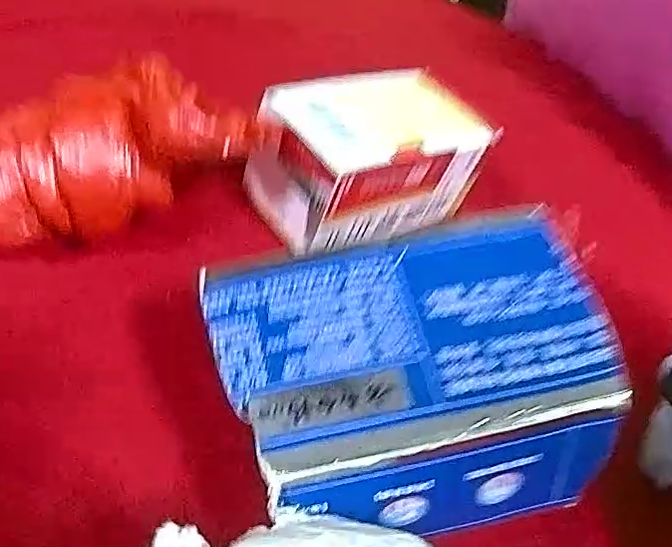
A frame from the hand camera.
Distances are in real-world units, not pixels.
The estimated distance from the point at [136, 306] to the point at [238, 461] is 6.1 cm.
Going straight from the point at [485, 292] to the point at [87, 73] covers 23.4 cm.
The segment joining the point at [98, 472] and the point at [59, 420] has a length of 1.9 cm.
